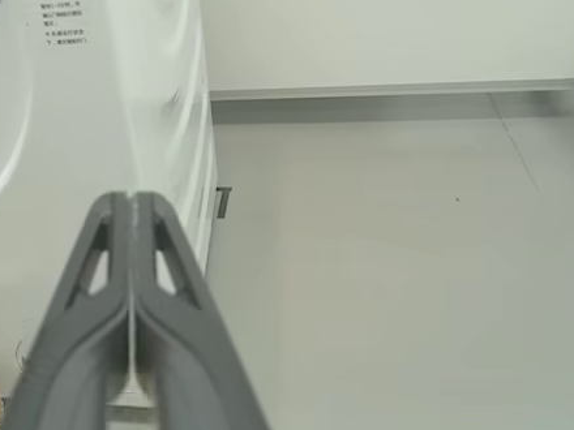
quick check: point column 64, row 226 or point column 489, row 266 closer to cam? Use a full sentence.
The nearer to the camera, of point column 64, row 226 and point column 489, row 266, is point column 64, row 226.
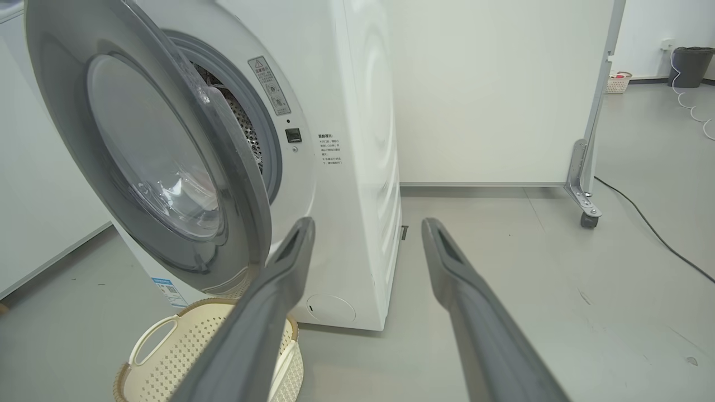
quick check: point column 285, row 76 or the door at column 151, row 161 closer to cam? Use a full sentence.
The nearer to the camera, of point column 285, row 76 and the door at column 151, row 161, is point column 285, row 76.
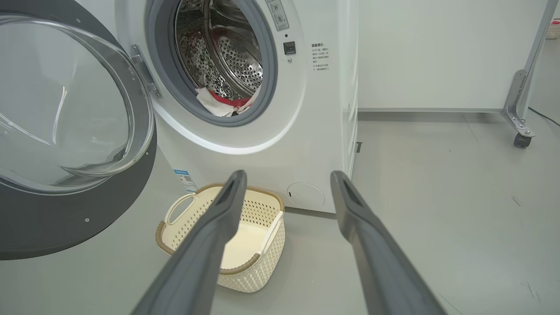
quick check: point column 334, row 85 or the caster at column 519, row 140 closer to cam? Use a full sentence.
The nearer to the camera, of point column 334, row 85 and the caster at column 519, row 140, is point column 334, row 85.
